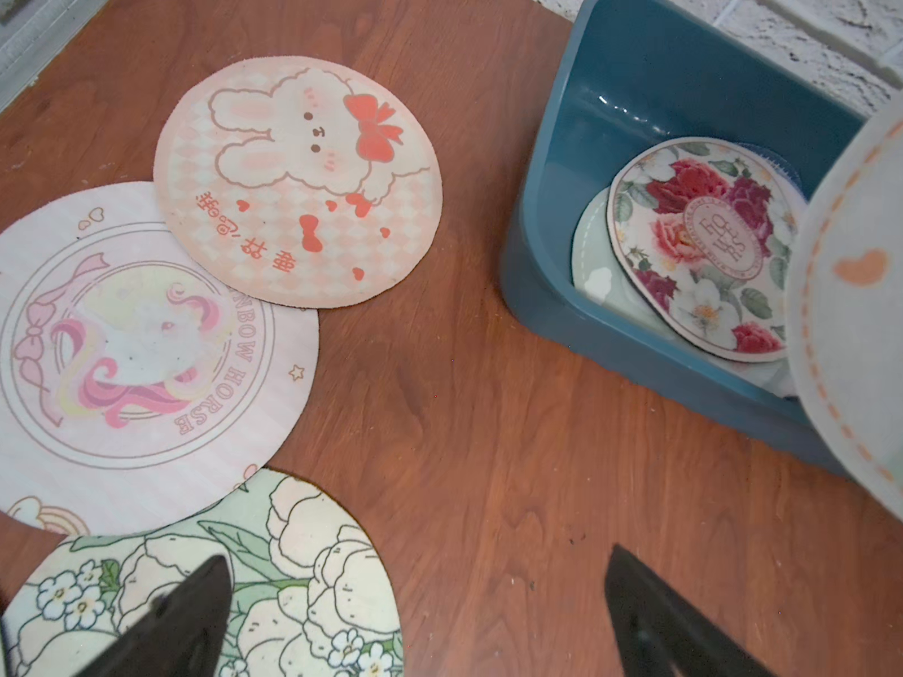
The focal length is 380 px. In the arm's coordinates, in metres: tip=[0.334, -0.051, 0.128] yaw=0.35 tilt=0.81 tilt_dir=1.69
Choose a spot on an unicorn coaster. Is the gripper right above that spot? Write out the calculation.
Unicorn coaster: at (115, 352)
Spot straight below the gripper: (372, 519)
Error right in the picture: about -0.135 m
Error up in the picture: about 0.077 m
Picture right, in the arm's axes = (cos(yaw), sin(yaw)) = (cos(0.35), sin(0.35)) = (0.939, 0.343)
Picture up, in the arm's axes = (-sin(yaw), cos(yaw)) = (-0.343, 0.939)
Move = error right * picture right + error up * picture up = -0.135 * (0.939, 0.343) + 0.077 * (-0.343, 0.939) = (-0.153, 0.026) m
Goal = tip + move = (0.334, -0.051) + (-0.153, 0.026) = (0.181, -0.025) m
Distance to move = sqrt((-0.153)^2 + 0.026^2) = 0.155 m
Lined up (within 0.02 m)? 0.155 >= 0.02, so no
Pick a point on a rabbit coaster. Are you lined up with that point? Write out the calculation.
Rabbit coaster: at (298, 180)
Spot straight below the gripper: (372, 519)
Error right in the picture: about -0.055 m
Error up in the picture: about 0.188 m
Picture right, in the arm's axes = (cos(yaw), sin(yaw)) = (cos(0.35), sin(0.35)) = (0.939, 0.343)
Picture up, in the arm's axes = (-sin(yaw), cos(yaw)) = (-0.343, 0.939)
Move = error right * picture right + error up * picture up = -0.055 * (0.939, 0.343) + 0.188 * (-0.343, 0.939) = (-0.116, 0.158) m
Goal = tip + move = (0.334, -0.051) + (-0.116, 0.158) = (0.218, 0.107) m
Distance to move = sqrt((-0.116)^2 + 0.158^2) = 0.196 m
Lined up (within 0.02 m)? 0.196 >= 0.02, so no
